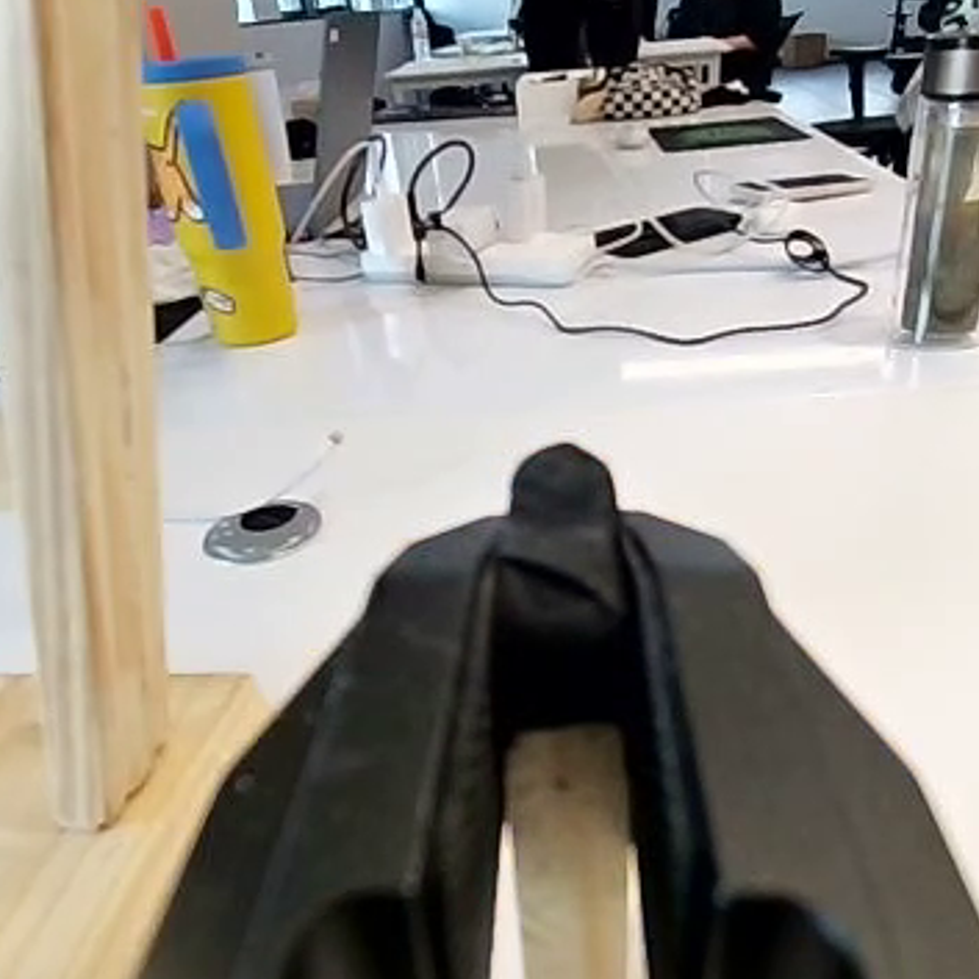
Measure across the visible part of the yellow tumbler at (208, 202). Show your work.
True size ≈ 8.0 cm
Edge pixels: (167, 211), (273, 188)
Size in the image = √((273 − 167)² + (211 − 188)²) = 108 px
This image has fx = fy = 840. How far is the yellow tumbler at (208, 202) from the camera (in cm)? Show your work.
Distance from the camera = focal length × true size ÷ size in the image = 840 × 8.0 ÷ 108 = 62.2 cm
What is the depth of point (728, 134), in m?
1.415
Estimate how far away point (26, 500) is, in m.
0.205
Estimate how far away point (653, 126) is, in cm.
159.1
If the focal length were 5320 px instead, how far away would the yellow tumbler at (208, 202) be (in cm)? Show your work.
Distance from the camera = focal length × true size ÷ size in the image = 5320 × 8.0 ÷ 108 = 394.1 cm
